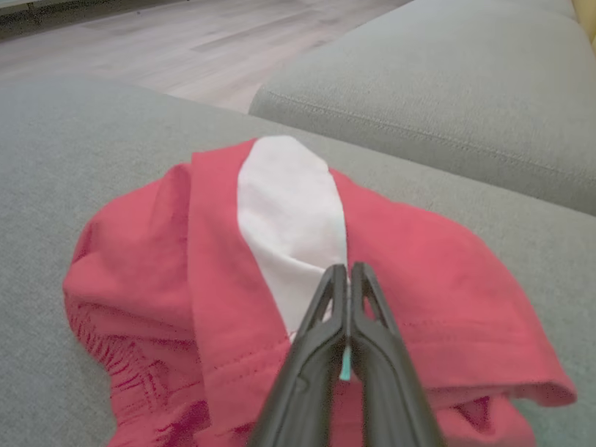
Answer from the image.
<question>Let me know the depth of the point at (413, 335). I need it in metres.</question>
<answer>~0.099 m</answer>
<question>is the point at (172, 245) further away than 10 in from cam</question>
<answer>no</answer>
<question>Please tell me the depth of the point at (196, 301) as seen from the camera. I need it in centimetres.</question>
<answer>~11.8 cm</answer>
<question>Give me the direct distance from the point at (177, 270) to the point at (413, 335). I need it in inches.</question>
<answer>~3.6 in</answer>
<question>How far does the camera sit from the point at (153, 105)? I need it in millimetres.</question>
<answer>~403 mm</answer>
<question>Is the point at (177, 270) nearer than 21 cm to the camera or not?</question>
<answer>yes</answer>
